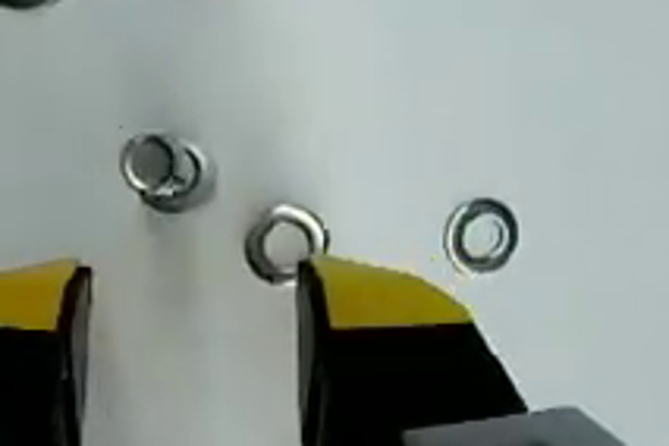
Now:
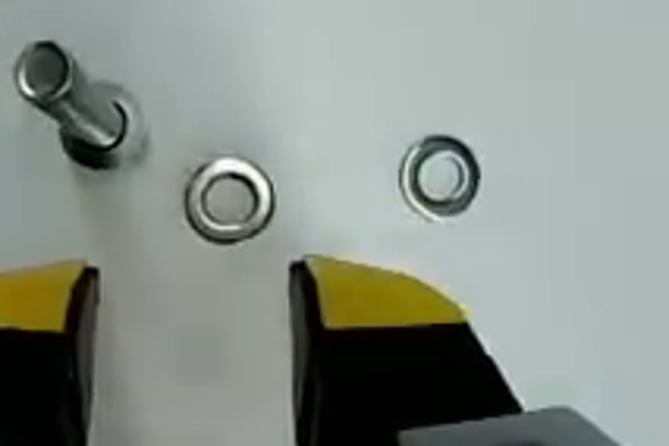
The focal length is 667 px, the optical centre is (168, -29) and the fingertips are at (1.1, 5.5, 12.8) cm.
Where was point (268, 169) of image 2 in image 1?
[324, 217]
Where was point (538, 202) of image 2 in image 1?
[566, 262]
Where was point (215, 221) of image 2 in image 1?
[272, 262]
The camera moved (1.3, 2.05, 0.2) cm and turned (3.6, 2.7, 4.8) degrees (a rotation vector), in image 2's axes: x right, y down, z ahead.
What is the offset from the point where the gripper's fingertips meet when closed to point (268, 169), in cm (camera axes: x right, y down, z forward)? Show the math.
In image 1: (324, 217)
Lens distortion: too large to triangulate
Depth by eye ≈ 14.2 cm
Right of the camera ≈ 2.2 cm
Down from the camera ≈ 4.4 cm
Offset = (right, down, depth) − fingertips = (2.2, 4.4, 14.2) − (1.1, 5.5, 12.8) = (1.1, -1.1, 1.4) cm
Is that point where the fingertips would close? maybe
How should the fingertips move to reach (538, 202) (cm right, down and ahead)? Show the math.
In image 1: (566, 262)
Lens distortion: too large to triangulate
Depth by eye ≈ 13.3 cm
Right of the camera ≈ 8.7 cm
Down from the camera ≈ 5.5 cm
Offset = (right, down, depth) − fingertips = (8.7, 5.5, 13.3) − (1.1, 5.5, 12.8) = (7.6, 0.0, 0.5) cm
Is that point where the fingertips would close? no
